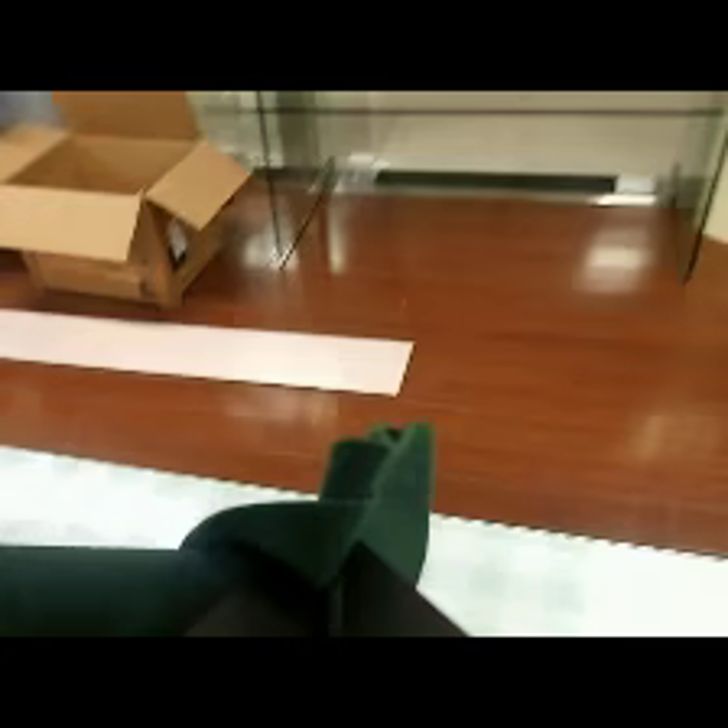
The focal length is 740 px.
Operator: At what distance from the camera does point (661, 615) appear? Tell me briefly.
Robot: 70.3 cm.
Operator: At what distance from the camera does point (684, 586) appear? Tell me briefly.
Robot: 72.4 cm.
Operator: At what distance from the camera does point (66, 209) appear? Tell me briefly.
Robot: 103.4 cm.
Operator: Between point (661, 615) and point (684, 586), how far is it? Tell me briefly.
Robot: Roughly 4.4 cm.
